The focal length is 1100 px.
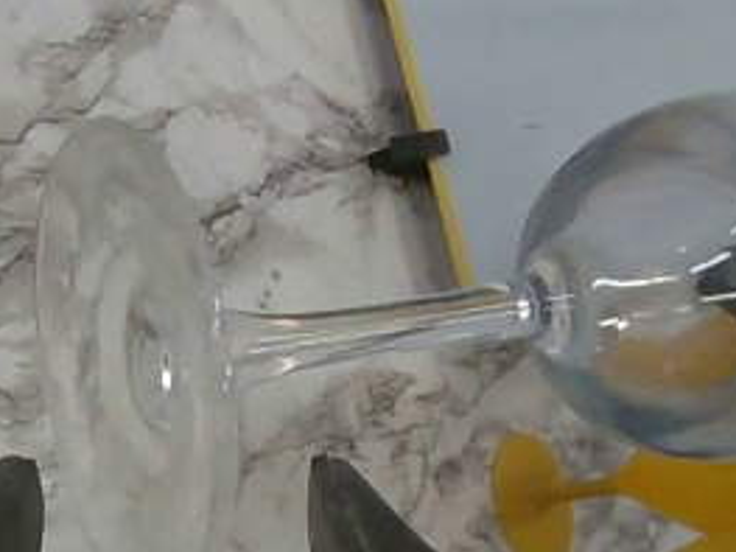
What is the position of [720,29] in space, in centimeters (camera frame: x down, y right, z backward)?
(-12.5, 17.8, -59.7)

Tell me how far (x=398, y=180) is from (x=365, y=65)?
67 mm

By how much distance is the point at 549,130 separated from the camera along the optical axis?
23.21 inches

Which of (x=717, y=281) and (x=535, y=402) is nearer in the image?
(x=717, y=281)

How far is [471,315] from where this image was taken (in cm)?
18.7

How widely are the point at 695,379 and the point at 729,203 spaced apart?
30mm

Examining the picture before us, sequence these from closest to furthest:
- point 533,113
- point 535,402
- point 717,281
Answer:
point 717,281, point 533,113, point 535,402

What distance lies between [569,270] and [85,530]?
0.25 metres

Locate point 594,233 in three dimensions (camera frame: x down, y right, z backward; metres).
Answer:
(-0.007, 0.038, -0.195)

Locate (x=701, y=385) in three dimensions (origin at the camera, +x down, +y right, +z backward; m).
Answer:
(0.019, 0.057, -0.197)

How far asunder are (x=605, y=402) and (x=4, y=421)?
24.2 cm

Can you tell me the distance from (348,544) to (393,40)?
55.8 cm

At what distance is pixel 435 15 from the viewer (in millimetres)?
605

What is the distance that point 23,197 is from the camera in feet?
1.34

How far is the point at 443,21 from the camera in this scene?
604 mm

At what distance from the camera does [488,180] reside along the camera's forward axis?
1.920 feet

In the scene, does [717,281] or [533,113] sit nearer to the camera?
[717,281]

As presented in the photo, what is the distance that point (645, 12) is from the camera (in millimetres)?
600

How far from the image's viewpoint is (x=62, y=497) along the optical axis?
0.38 metres

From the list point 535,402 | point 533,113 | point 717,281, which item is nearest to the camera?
point 717,281

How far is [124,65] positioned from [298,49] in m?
0.12

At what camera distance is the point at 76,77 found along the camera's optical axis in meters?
0.45
